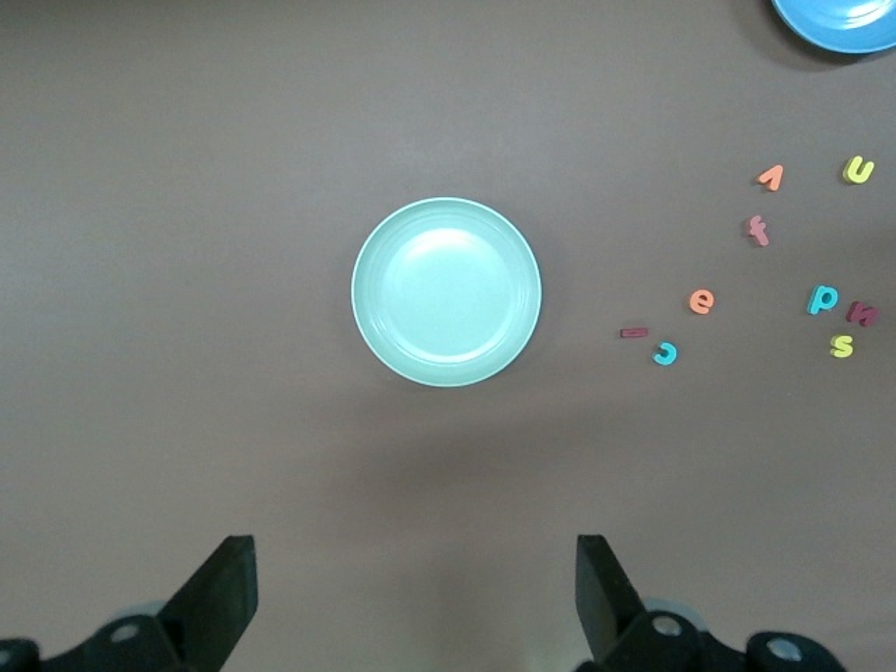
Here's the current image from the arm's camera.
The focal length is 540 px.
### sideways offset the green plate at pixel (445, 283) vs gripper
3 mm right

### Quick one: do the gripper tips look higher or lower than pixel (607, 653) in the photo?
higher

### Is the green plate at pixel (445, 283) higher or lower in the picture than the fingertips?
higher

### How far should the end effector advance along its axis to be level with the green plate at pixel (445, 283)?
427 mm

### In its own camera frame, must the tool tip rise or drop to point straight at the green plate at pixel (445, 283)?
up

